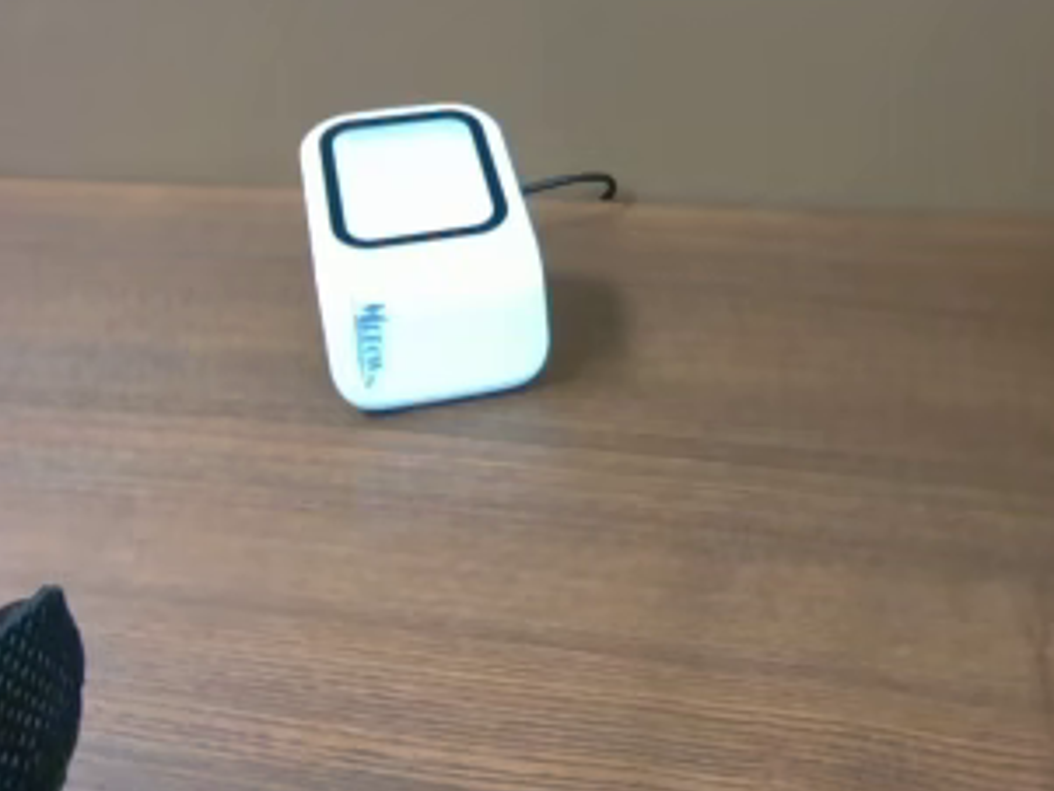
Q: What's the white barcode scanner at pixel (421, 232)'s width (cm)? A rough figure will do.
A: Something like 9 centimeters.
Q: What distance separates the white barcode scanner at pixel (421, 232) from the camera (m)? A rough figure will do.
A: 0.46 meters or so.
